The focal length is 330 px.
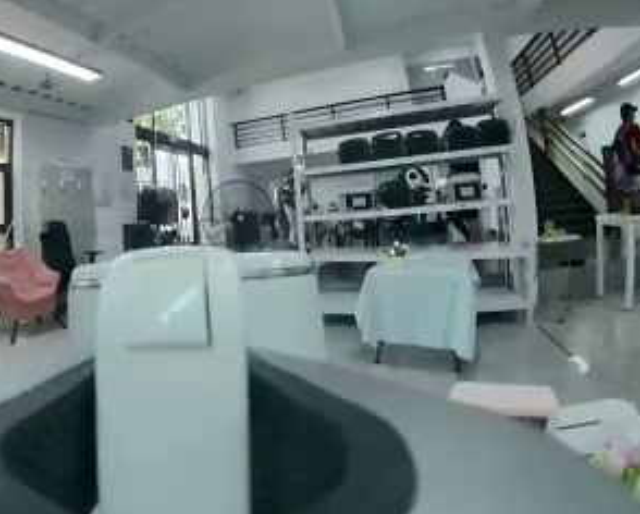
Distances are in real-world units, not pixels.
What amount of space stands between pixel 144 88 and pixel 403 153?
3.249 metres

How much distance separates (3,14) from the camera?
1.280 metres

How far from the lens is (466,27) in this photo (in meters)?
2.923

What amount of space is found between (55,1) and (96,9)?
1.165 ft

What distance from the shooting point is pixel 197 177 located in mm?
5721

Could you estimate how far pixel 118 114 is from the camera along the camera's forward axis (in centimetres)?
362.3

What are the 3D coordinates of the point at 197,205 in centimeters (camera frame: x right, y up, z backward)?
(-223.6, 92.0, -578.9)

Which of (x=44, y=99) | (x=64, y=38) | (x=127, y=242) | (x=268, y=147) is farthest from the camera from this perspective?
(x=268, y=147)

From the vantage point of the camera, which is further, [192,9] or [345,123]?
[345,123]

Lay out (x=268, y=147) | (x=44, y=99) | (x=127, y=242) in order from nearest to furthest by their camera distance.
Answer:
(x=44, y=99) → (x=127, y=242) → (x=268, y=147)

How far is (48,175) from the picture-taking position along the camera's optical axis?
2962mm

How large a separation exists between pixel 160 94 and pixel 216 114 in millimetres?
2397

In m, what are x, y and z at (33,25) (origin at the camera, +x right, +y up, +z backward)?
(-2.225, 1.916, -1.565)

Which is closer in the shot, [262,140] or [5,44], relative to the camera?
[5,44]

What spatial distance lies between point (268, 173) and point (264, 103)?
5.102 ft

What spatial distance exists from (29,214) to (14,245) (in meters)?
0.583

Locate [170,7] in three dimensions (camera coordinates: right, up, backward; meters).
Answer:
(-1.057, 2.018, -1.989)

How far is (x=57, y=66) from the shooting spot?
1.815m

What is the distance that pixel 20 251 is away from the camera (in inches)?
101.80

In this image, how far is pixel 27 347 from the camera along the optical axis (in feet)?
7.105

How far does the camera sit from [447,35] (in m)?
2.972

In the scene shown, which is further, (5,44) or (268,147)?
(268,147)

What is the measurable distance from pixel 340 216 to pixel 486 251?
1.242 metres
